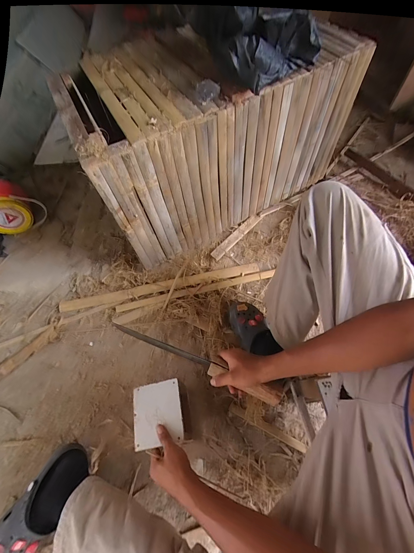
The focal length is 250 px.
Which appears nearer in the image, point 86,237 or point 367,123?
point 86,237

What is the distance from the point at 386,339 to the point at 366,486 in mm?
200

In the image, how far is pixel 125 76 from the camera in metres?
0.637

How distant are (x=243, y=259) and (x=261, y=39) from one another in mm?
546

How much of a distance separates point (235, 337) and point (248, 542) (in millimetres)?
470

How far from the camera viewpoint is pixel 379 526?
1.017 ft

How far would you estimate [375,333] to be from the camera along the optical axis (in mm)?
367

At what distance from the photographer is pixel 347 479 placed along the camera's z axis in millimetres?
349

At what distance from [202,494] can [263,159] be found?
0.780m

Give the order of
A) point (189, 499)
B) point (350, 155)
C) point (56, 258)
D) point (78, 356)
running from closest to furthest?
point (189, 499) < point (78, 356) < point (56, 258) < point (350, 155)

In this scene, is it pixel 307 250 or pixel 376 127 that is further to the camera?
pixel 376 127

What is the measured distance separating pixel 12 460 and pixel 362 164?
1528 mm

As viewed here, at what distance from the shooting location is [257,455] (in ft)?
1.995

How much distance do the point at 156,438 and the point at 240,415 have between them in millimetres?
244

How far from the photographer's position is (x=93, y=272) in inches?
34.17

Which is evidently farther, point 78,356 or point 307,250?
point 78,356

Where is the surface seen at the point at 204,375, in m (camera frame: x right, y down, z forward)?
(-0.008, 0.289, 0.721)

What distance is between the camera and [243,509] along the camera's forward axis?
35.0 cm

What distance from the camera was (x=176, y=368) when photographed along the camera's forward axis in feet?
2.347

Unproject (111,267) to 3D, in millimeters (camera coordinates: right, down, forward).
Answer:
(-335, -31, 865)

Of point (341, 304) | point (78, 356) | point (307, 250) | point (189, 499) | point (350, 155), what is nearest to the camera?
point (189, 499)

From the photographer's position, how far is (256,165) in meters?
0.732

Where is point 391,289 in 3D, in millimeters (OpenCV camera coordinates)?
(324, 23, 435)
